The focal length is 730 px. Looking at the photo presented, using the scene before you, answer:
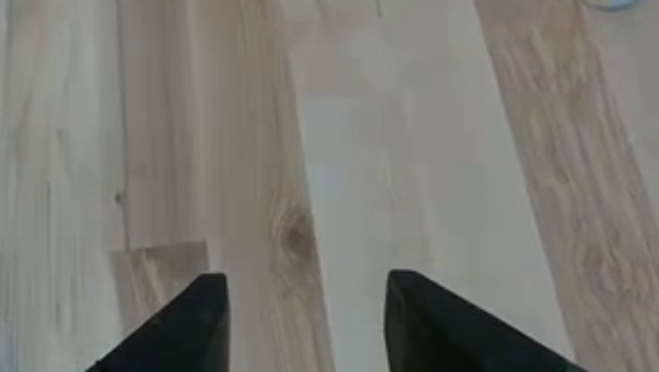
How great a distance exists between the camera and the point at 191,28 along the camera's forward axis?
33.4cm

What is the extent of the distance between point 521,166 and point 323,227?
8.6 cm

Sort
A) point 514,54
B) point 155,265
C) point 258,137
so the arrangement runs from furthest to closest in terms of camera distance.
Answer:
1. point 514,54
2. point 258,137
3. point 155,265

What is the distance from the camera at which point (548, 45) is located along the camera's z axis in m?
0.336

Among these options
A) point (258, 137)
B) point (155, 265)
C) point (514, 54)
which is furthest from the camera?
point (514, 54)

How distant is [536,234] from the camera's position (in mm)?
300

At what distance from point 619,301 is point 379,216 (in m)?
0.095

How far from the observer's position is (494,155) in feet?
1.028

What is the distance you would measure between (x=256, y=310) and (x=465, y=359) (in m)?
0.210

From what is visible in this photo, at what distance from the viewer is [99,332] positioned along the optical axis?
275 millimetres

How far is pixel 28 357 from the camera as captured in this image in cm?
26.9

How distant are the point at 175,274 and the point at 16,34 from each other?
0.145m

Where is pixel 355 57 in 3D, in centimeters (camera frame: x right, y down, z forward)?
(1.1, -5.8, 33.1)

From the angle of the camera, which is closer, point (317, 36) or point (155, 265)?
point (155, 265)

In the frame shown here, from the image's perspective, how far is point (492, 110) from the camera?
322 mm

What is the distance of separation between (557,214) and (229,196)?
0.433ft

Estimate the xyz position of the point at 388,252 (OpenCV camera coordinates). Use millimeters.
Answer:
(22, 26, 294)

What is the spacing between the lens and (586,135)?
0.319 metres

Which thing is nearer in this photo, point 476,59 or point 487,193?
point 487,193

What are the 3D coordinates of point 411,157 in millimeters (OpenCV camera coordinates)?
(33, -12, 311)

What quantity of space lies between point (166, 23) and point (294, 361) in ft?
0.548

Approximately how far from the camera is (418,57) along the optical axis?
1.089 ft
